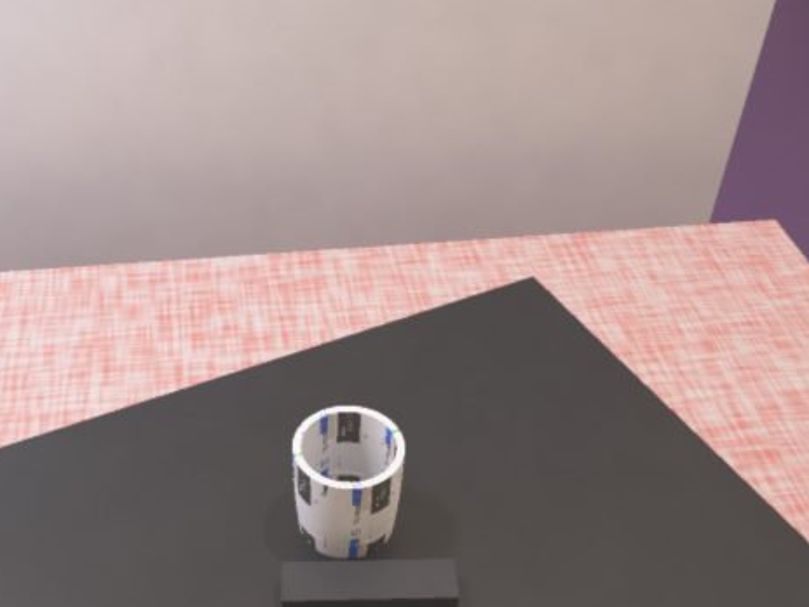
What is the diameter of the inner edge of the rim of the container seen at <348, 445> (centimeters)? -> 6.3
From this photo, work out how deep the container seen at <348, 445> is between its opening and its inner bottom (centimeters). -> 6.8
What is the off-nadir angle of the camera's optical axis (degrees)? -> 51
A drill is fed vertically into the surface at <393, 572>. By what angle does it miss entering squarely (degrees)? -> 0
